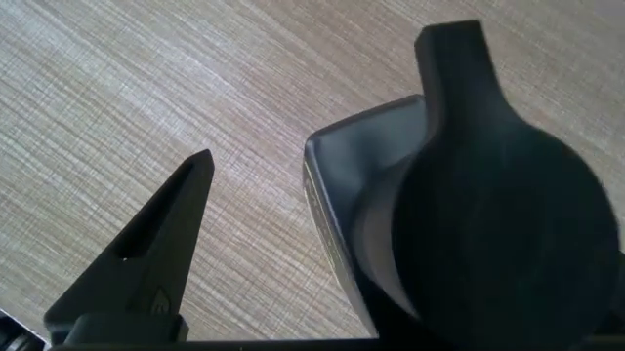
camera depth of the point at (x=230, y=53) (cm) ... 17.7
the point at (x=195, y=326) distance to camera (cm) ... 16.2
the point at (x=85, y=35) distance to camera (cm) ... 17.7
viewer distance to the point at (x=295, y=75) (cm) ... 17.6
